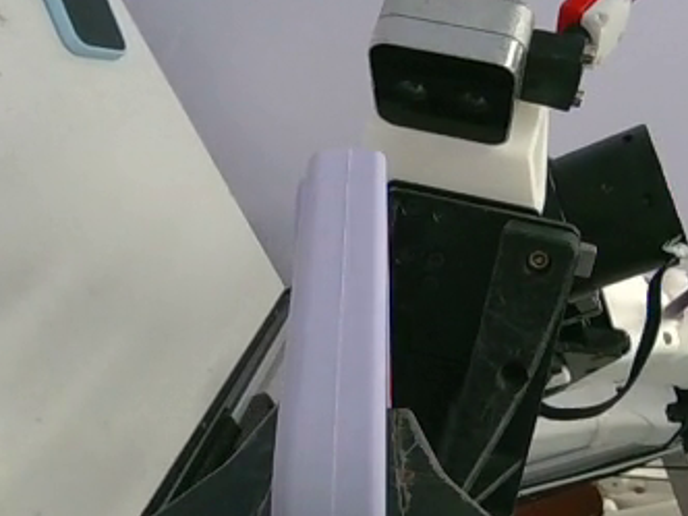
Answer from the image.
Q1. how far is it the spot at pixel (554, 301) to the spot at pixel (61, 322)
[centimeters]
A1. My estimate is 38.2 centimeters.

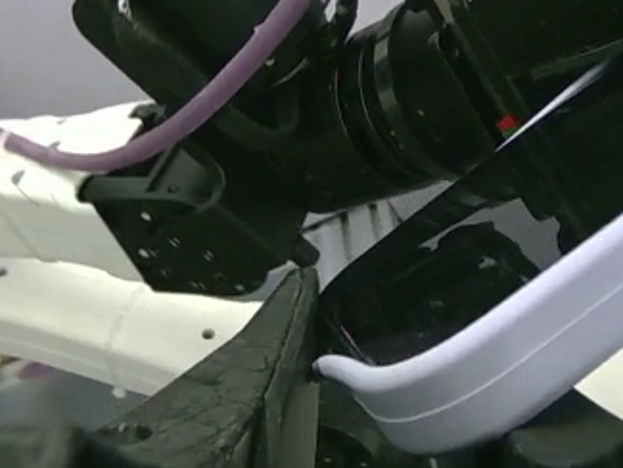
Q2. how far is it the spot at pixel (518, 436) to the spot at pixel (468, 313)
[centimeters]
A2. My estimate is 5.5 centimeters.

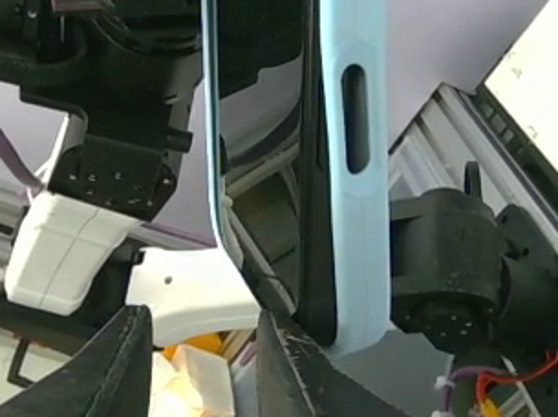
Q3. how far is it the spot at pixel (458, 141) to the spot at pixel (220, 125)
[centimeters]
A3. My estimate is 52.6 centimeters.

